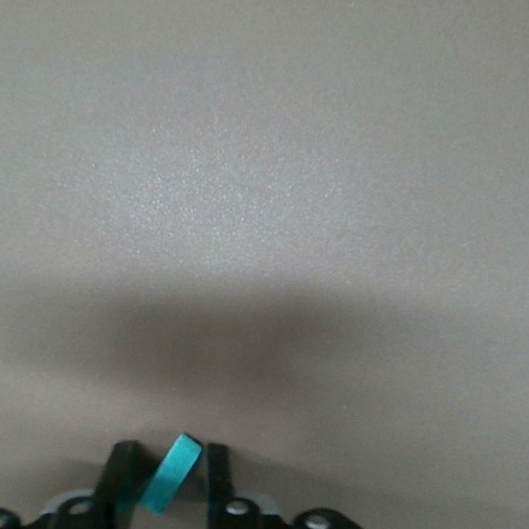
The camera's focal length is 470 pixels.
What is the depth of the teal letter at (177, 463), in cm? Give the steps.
Actual span ≈ 2.7 cm
Edge pixels: (147, 509), (194, 438)
Span in pixels = √((194 − 147)² + (509 − 438)²) = 85 px
Depth = focal length × actual span ÷ span in pixels = 470 × 2.7 ÷ 85 = 14.9 cm
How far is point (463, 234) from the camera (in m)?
0.145
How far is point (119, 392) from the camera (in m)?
0.156
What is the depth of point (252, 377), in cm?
15.3
